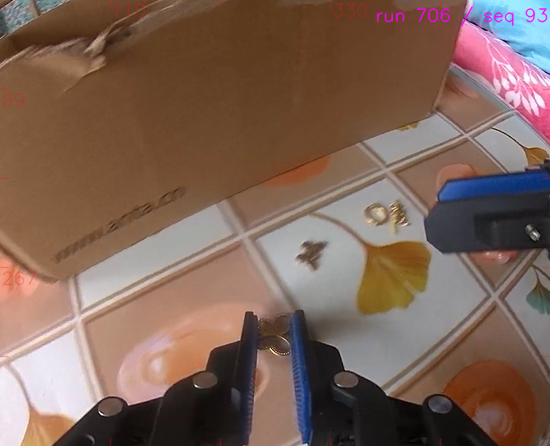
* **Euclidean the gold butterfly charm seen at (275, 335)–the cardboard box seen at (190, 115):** 0.10 m.
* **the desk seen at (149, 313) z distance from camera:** 0.13 m.
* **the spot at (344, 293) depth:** 0.13 m.
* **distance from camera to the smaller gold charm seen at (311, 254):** 0.14 m.
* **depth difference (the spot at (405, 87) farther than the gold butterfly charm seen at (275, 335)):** 0.05 m.
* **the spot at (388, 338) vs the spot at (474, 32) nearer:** The spot at (388, 338).
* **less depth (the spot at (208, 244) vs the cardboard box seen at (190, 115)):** The cardboard box seen at (190, 115).
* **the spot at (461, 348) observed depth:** 0.11 m.
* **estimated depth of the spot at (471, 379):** 0.10 m.
